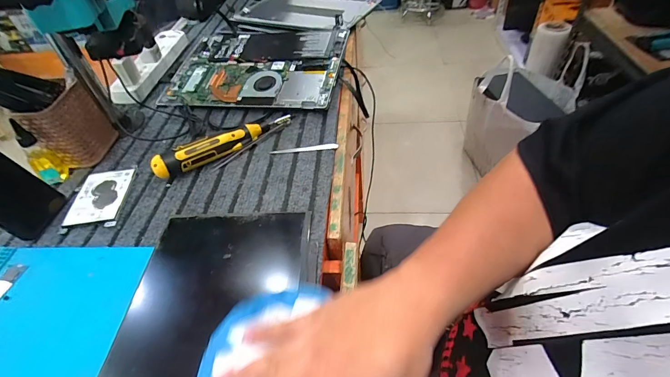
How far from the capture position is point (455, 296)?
0.29m

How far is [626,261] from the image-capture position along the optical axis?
234 millimetres

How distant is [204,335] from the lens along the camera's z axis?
334mm

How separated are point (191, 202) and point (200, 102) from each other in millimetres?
234

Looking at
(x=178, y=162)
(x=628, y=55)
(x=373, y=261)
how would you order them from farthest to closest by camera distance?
(x=628, y=55), (x=373, y=261), (x=178, y=162)

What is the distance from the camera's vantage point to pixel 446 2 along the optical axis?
98.59 inches

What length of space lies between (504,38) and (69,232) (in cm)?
243.2

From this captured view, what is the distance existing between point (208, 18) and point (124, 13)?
40.8 centimetres

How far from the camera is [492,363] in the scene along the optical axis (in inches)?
13.30

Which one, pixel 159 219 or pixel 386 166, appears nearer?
pixel 159 219

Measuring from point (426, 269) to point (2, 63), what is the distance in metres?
2.61

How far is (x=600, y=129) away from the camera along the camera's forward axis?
303 millimetres

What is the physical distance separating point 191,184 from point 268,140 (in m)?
0.13

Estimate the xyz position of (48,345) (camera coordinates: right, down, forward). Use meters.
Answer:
(-0.285, 0.156, 0.344)

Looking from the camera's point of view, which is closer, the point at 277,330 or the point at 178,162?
the point at 277,330

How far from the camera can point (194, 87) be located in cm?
64.7

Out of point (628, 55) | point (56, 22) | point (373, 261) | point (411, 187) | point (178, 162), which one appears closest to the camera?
point (56, 22)

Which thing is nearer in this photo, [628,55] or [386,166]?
[628,55]

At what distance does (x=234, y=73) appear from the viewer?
647 mm

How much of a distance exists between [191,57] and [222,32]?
0.466 feet

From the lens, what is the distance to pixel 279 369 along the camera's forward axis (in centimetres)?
28.6

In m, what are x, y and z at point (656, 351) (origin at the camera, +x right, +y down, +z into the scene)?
(0.189, 0.096, 0.203)

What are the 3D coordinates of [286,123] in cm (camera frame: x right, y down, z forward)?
(-7.9, -10.5, 56.2)
